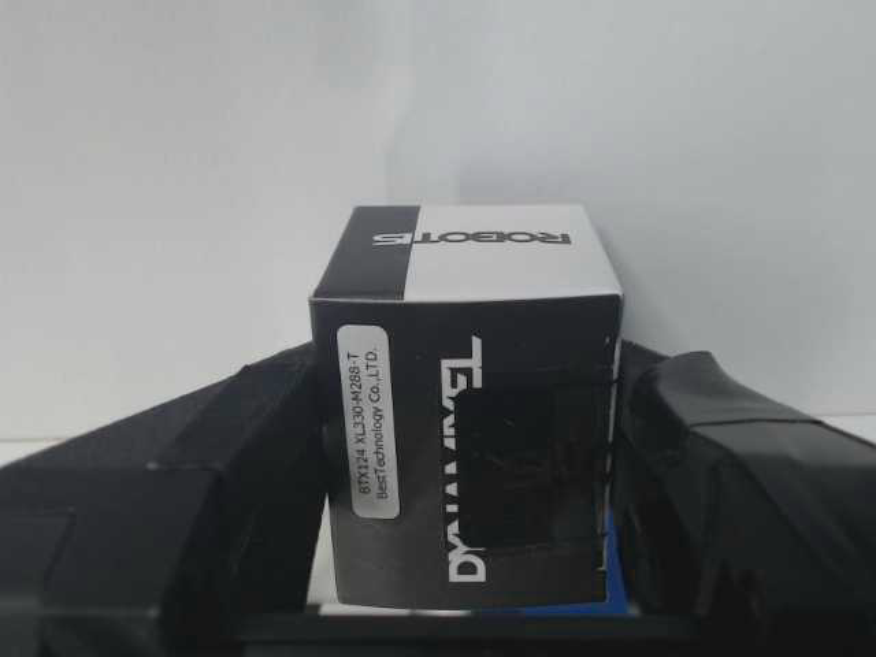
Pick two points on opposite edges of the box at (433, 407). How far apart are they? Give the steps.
Actual size ≈ 4.4 cm
Edges: (322, 407), (612, 407)
Size in the image = 612 - 322 = 290 px
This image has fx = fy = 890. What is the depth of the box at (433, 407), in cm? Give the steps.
Depth = focal length * actual size / size in the image = 890 * 4.4 / 290 = 13.5 cm
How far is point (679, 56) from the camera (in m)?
0.17
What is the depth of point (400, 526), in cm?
14.5
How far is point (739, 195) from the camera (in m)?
0.18
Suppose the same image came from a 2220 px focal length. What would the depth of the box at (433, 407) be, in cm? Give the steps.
Depth = focal length * actual size / size in the image = 2220 * 4.4 / 290 = 33.7 cm
